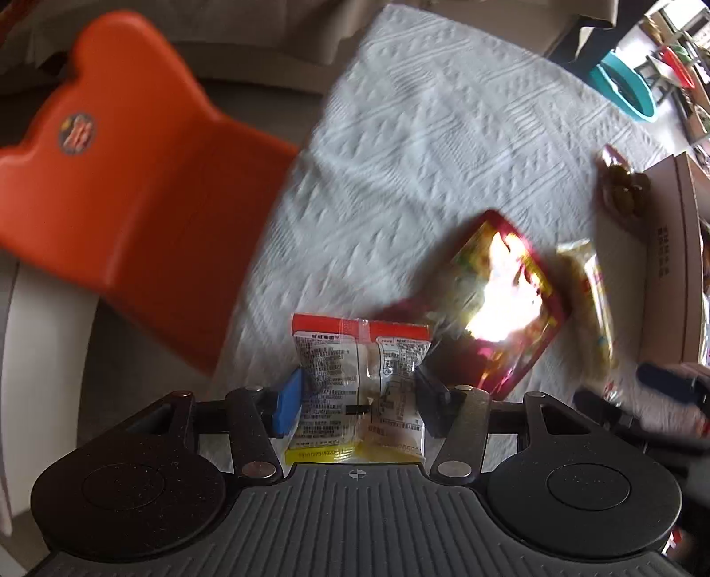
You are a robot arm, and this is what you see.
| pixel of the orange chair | [124, 178] |
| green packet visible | false |
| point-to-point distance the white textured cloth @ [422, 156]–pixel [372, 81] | 8 cm |
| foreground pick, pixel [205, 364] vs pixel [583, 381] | pixel [583, 381] |
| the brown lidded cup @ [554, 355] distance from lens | can't see any brown lidded cup |
